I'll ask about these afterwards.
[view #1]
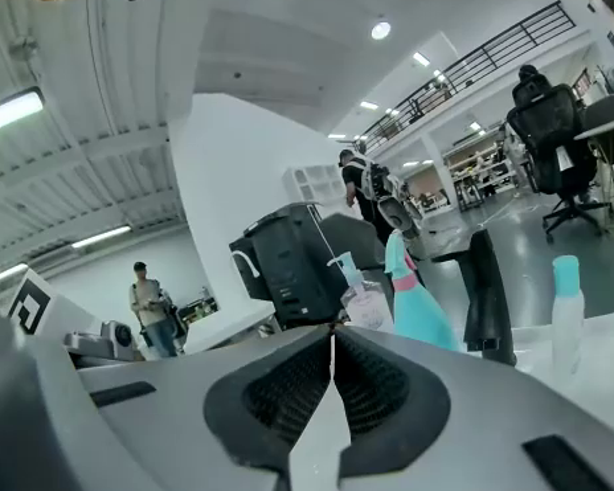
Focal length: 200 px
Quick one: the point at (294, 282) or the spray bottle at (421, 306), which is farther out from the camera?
The point at (294, 282)
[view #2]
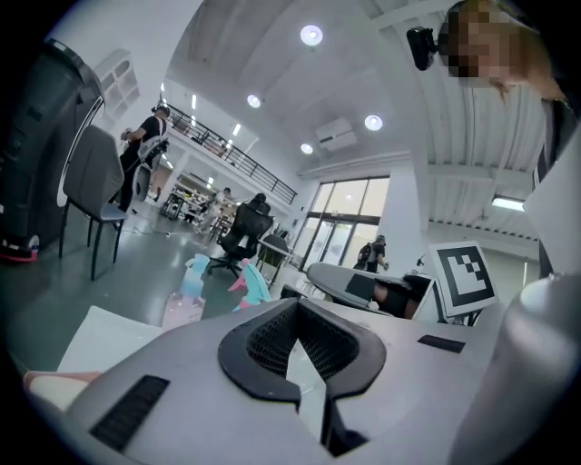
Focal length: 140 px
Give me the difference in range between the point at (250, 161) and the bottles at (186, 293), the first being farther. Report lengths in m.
Around 5.56m
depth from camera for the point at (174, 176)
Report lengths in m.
Around 3.88m
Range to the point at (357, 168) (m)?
Around 4.92m
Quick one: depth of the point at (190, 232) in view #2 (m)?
Around 3.10m
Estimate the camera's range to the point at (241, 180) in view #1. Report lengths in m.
Around 2.62m
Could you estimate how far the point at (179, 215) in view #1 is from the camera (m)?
Around 4.07m
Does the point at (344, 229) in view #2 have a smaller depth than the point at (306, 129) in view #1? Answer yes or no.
No
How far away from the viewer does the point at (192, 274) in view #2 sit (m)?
Around 0.14m
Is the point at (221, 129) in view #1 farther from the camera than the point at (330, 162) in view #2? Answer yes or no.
No
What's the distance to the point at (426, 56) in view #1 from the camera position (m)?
Around 3.70m
